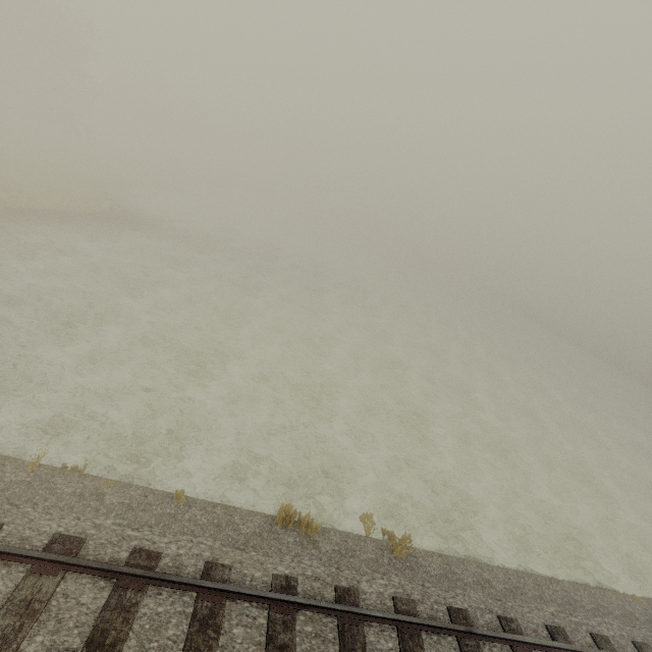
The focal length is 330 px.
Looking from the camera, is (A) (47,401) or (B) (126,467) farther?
(A) (47,401)

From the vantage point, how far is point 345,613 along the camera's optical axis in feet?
21.9

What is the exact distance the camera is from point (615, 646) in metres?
8.36

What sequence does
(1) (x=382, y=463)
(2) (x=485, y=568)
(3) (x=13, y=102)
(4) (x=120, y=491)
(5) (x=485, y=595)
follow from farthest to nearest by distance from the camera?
1. (3) (x=13, y=102)
2. (1) (x=382, y=463)
3. (2) (x=485, y=568)
4. (5) (x=485, y=595)
5. (4) (x=120, y=491)

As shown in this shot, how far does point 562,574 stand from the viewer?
1149 centimetres

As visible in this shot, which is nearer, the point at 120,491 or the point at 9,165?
the point at 120,491

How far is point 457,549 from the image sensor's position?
10758mm

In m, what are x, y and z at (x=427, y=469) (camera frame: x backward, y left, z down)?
(-13.75, -4.28, 6.04)

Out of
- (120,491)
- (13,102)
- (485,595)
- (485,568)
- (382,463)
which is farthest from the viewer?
(13,102)

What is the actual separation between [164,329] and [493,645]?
15484 millimetres

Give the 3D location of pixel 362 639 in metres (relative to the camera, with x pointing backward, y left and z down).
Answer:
(-6.41, -0.71, 6.16)

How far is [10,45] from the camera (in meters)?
32.3

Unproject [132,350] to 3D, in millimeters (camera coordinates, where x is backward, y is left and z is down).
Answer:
(-13180, 7805, 1009)

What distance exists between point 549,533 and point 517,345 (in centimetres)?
3151

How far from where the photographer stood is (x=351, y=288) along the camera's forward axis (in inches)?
1324

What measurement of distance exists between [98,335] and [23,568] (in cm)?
938

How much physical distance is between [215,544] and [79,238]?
20.5 metres

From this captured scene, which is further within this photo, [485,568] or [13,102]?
[13,102]

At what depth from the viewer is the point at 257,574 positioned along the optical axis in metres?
6.77
